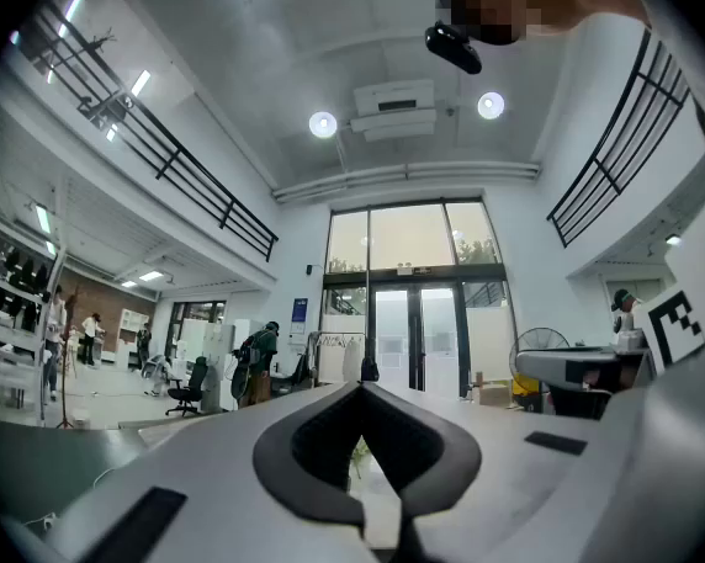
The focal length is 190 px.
> Work out how far the surface at (521, 299) is from the flowers at (355, 460).
(A) 11.0 feet
(B) 5.5 feet
(C) 15.5 feet
(D) 7.8 feet
A
> Could you check if the flowers at (355, 460) is closer to the camera than 1 foot?
(A) Yes
(B) No
B
> Given the surface at (457, 251) and the surface at (319, 144), return the one closer to the camera.
(A) the surface at (319, 144)
(B) the surface at (457, 251)
B
> Which is closer: the surface at (269, 210), the surface at (521, 299)?
(A) the surface at (269, 210)
(B) the surface at (521, 299)
B
> Q: distance between the surface at (335, 179) and the surface at (274, 356)?
(A) 9.0 feet
(B) 12.6 feet
(C) 17.7 feet
(D) 6.4 feet
B
> I need to know which of the surface at (335, 179) and the surface at (274, 356) is farther from the camera.
(A) the surface at (335, 179)
(B) the surface at (274, 356)
A
> Along the viewing direction, how far away is the surface at (401, 207)?
(A) 13.3 feet
(B) 6.0 feet
(C) 8.9 feet
(D) 19.9 feet
A
> how far is the surface at (269, 210) from the surface at (401, 207) in real life
(A) 15.9 feet
(B) 10.0 feet
B
